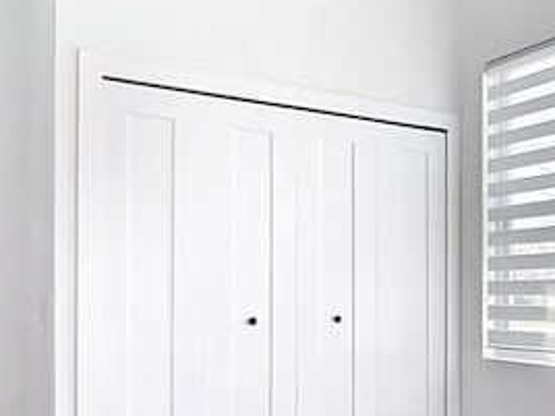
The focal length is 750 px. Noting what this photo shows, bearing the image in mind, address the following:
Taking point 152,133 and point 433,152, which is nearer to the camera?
point 152,133

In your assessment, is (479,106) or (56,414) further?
(479,106)

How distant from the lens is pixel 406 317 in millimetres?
3777

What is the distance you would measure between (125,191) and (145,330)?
22.5 inches

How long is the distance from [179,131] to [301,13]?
0.86 meters

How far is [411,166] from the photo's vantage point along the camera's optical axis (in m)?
3.87

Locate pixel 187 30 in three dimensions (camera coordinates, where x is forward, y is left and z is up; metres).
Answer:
(3.43, 0.36, 0.75)

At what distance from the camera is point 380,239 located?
12.3 feet

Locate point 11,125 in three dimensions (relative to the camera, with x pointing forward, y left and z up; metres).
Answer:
(3.75, 1.18, 0.36)

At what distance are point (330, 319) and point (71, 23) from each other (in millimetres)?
1656

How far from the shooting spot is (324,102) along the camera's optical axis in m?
3.65

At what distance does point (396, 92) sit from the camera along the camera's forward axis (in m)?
3.88

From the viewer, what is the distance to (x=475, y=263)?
3835 millimetres

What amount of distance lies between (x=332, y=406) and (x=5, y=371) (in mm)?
1499

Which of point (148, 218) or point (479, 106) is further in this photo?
point (479, 106)

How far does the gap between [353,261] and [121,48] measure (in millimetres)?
1386

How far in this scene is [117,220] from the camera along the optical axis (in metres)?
3.20

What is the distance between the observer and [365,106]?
3760mm

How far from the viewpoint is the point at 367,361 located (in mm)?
3659

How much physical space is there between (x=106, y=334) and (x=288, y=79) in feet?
4.62

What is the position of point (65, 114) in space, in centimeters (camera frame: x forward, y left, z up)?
(315, 80, 35)
